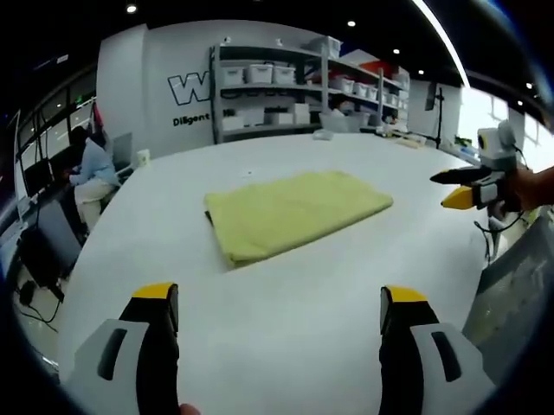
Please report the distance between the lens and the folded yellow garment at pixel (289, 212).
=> about 33.3 centimetres
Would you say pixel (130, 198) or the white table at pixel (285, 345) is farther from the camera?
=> pixel (130, 198)
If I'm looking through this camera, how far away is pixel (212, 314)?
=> about 16.7 centimetres
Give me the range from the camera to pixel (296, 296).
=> about 18.9 centimetres
